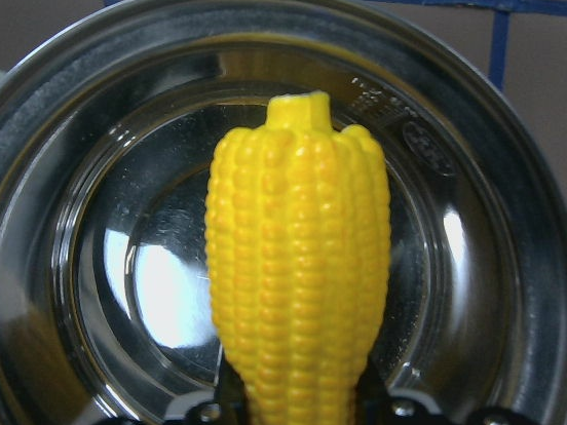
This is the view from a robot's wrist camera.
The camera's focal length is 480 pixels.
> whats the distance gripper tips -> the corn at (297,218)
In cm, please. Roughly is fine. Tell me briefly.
The gap is 6cm.
